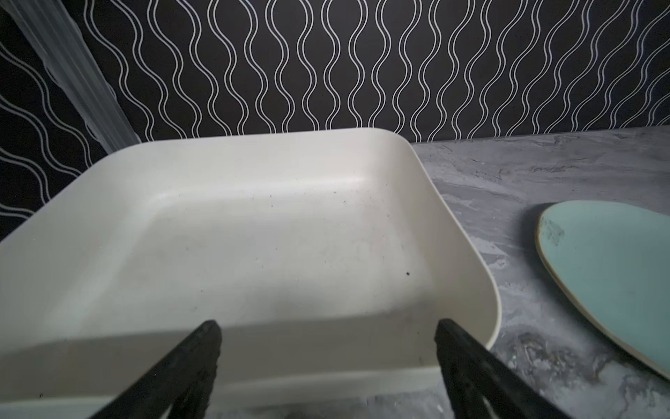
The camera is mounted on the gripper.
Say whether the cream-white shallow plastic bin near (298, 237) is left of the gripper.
Yes.
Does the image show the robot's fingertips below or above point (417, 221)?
Below.
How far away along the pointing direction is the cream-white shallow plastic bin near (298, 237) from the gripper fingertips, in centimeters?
16.1 centimeters.
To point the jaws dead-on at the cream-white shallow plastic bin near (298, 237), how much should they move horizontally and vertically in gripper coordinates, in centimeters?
Left 3.4 centimeters; down 7.0 centimeters.
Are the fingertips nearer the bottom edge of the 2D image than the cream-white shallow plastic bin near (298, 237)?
Yes.
